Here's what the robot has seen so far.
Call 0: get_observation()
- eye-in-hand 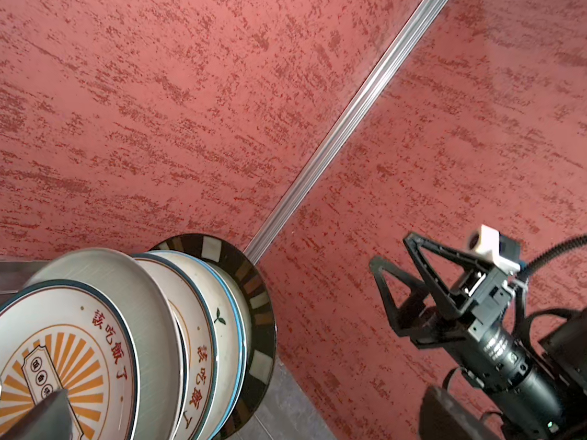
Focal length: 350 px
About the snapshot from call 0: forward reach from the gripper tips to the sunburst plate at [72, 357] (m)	0.152
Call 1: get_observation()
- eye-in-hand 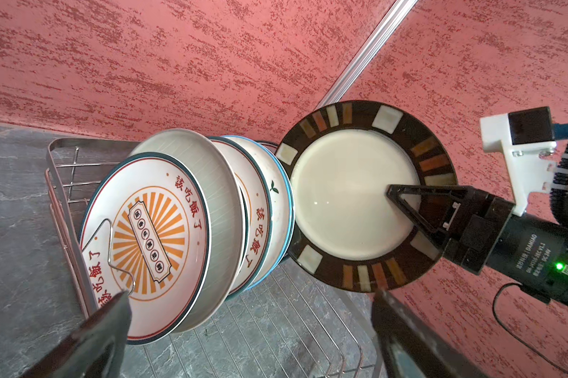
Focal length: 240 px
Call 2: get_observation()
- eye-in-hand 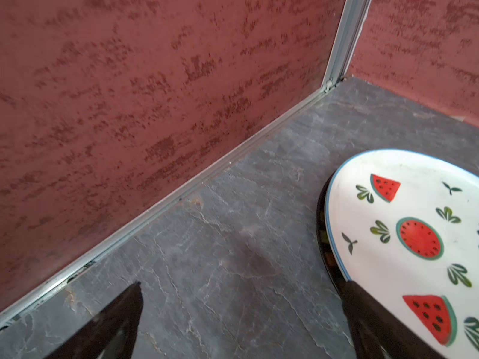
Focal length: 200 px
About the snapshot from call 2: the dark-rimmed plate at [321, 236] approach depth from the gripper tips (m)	0.089
